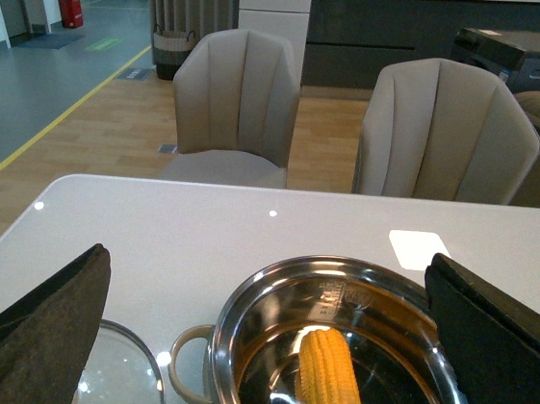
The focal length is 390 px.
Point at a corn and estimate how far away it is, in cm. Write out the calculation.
Pixel: (326, 377)
Endpoints: (300, 367), (352, 367)
Size in pixels = 352 - 300 = 52 px
Real size ≈ 4.5 cm
Distance from the camera = focal length × real size / size in pixels = 390 × 4.5 / 52 = 33.8 cm
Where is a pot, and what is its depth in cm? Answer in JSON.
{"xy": [299, 295], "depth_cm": 39.6}
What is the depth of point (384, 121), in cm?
109.9
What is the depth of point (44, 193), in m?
0.77
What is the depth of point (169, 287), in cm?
56.2
